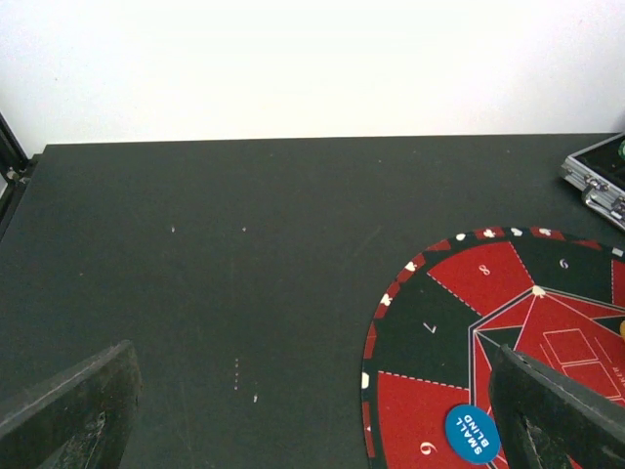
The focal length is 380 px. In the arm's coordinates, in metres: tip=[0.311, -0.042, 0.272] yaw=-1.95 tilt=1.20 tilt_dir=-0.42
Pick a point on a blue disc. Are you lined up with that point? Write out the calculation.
Blue disc: at (472, 434)
Spot straight below the gripper: below the picture
Error right in the picture ≈ 0.160 m
Error up in the picture ≈ 0.061 m
Picture right, in the arm's axes = (cos(yaw), sin(yaw)) = (cos(-1.95), sin(-1.95)) = (-0.370, -0.929)
Picture up, in the arm's axes = (-sin(yaw), cos(yaw)) = (0.929, -0.370)
Move = error right × picture right + error up × picture up = 0.160 × (-0.370, -0.929) + 0.061 × (0.929, -0.370) = (-0.003, -0.171) m
Target = tip + move = (0.311, -0.042) + (-0.003, -0.171) = (0.308, -0.213) m
Length of the move = √((-0.003)² + (-0.171)²) = 0.171 m
Lined up (within 0.02 m)? 0.171 ≥ 0.02, so no
